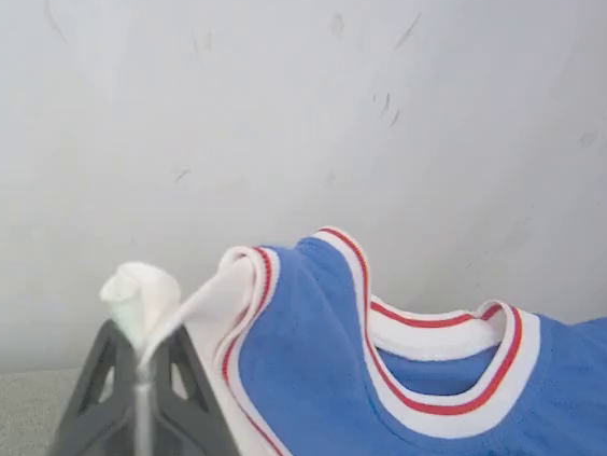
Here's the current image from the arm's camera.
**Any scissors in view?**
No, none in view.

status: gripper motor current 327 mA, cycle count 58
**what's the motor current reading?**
The gripper motor current is 327 mA.

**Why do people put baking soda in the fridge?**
It helps absorb unwanted food smells.

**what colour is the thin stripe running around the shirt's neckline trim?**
red

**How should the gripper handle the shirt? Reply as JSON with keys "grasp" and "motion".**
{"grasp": "pinch a fold of fabric firmly", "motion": "lift slowly so the cloth doesn't slip or snag"}

**How much distance separates the camera from the surface at (344,106) in centimeters? Round it. Just the number.**
45

**please estimate depth for the surface at (332,12)
I need it in centimeters. Round it. Just the number.**
39

